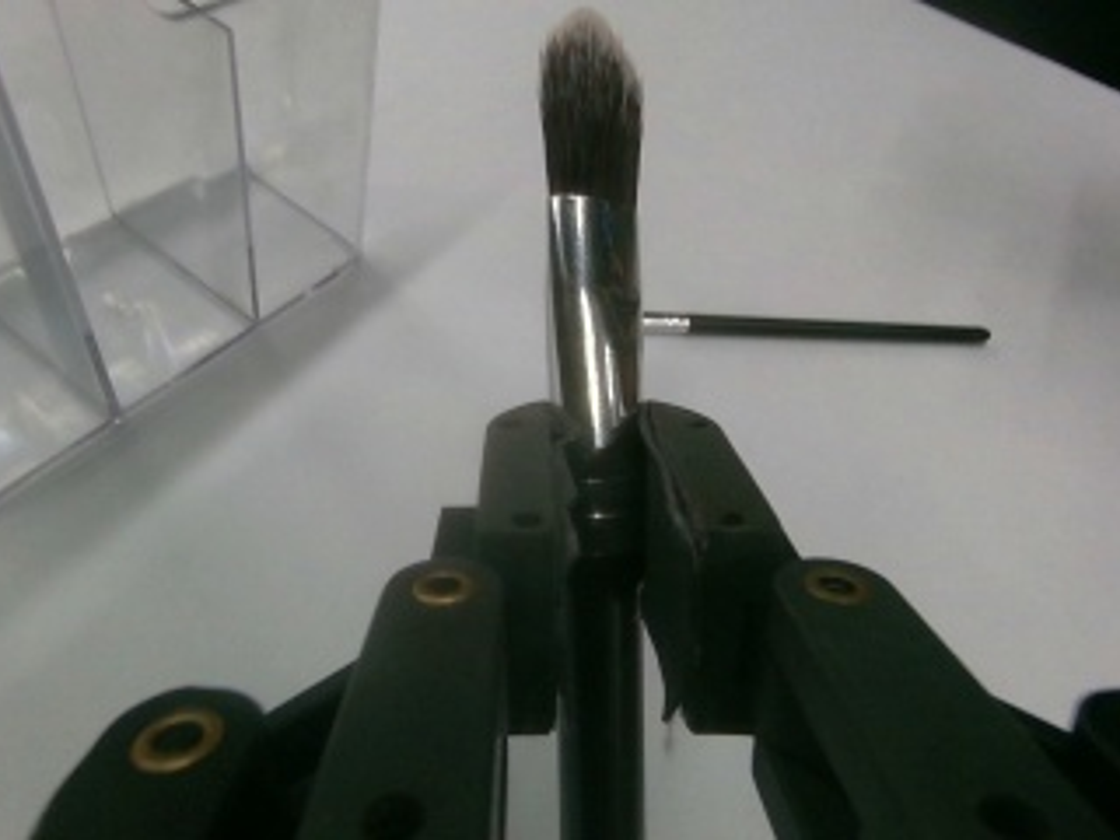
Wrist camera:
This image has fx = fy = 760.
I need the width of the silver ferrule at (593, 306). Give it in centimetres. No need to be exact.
I'd estimate 1 centimetre.

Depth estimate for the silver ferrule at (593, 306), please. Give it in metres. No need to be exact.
0.09 metres, roughly.

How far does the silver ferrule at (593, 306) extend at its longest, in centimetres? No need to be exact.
Roughly 3 centimetres at its longest.

